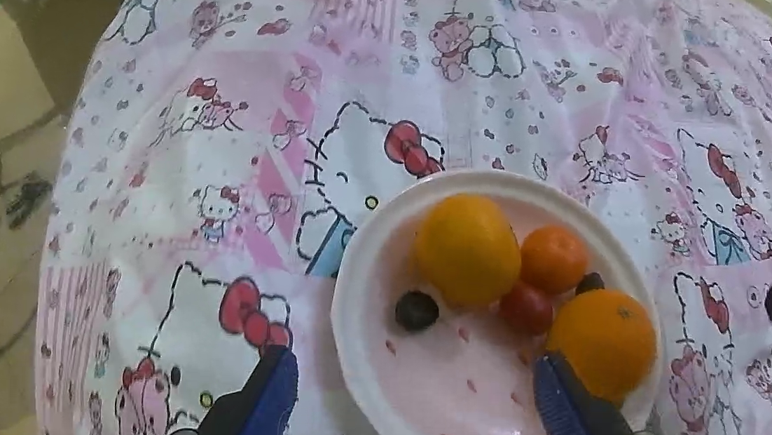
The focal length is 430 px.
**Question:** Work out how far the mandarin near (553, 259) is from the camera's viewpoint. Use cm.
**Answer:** Depth: 24.4cm.

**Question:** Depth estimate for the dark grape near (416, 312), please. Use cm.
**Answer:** The dark grape near (416, 312) sits about 22.9cm away.

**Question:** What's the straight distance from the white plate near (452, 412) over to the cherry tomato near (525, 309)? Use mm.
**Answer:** About 70mm, straight-line.

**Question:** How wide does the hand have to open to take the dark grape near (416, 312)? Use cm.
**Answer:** The dark grape near (416, 312): about 2.3cm.

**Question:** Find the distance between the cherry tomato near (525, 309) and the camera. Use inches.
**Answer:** The cherry tomato near (525, 309) sits about 9.2in away.

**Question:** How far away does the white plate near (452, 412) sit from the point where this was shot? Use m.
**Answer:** Its depth is about 0.218m.

